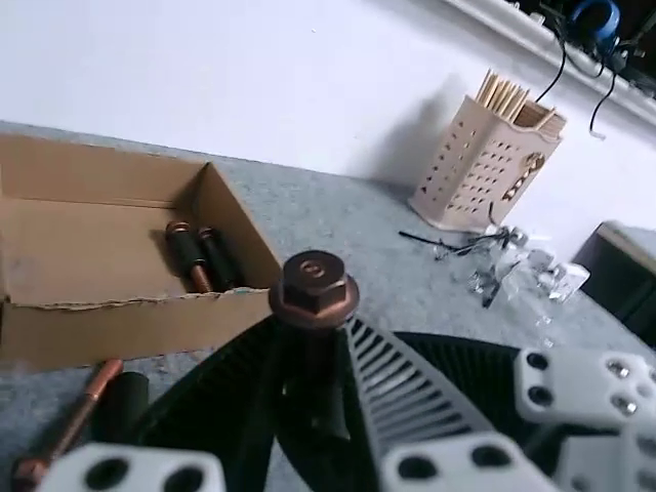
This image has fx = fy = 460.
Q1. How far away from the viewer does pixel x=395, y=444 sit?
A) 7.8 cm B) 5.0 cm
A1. A

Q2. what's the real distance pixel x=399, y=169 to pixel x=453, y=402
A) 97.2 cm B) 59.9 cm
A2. B

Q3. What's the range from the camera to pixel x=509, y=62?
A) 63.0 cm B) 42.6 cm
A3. A

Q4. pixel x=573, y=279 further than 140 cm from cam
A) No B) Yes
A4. A

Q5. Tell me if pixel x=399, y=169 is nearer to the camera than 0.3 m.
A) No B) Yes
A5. A

